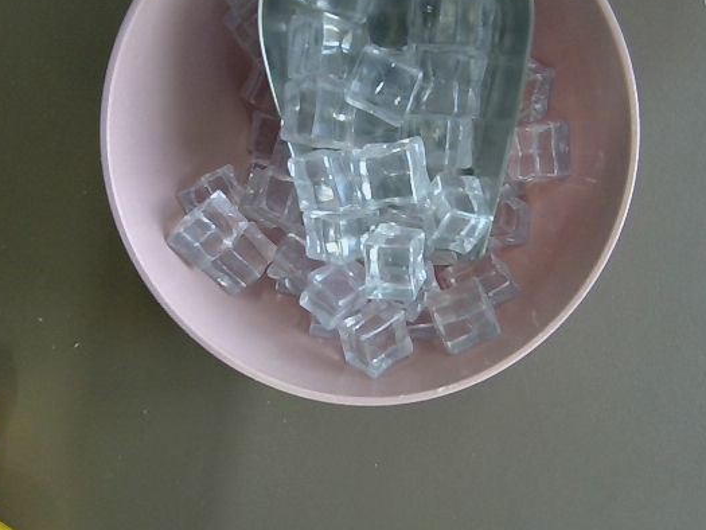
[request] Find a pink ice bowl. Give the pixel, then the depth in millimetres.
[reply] (164, 101), 261 mm
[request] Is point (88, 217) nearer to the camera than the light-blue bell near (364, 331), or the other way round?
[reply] can't see any light-blue bell
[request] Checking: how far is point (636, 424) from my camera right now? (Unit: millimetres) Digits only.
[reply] 344
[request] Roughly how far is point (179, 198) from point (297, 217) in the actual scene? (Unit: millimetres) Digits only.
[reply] 54
